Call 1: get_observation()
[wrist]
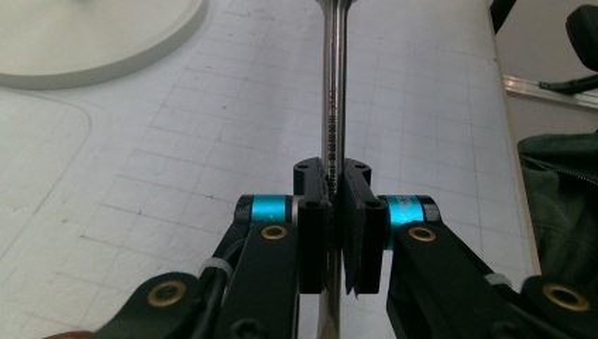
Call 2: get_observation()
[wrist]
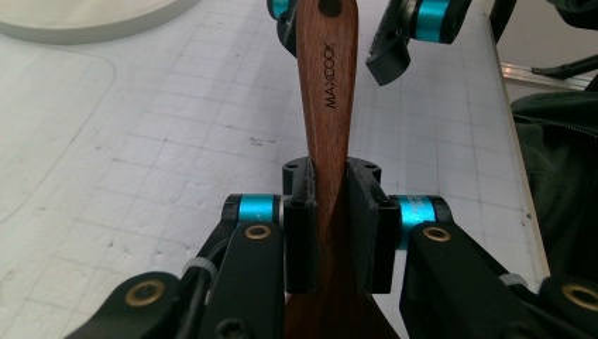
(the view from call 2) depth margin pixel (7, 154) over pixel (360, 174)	94 mm
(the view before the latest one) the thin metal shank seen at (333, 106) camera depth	91 mm
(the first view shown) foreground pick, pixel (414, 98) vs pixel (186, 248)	pixel (186, 248)
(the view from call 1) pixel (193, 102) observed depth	217 mm
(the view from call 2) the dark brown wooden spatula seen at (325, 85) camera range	100 mm
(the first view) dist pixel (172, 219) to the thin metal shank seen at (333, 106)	123 mm
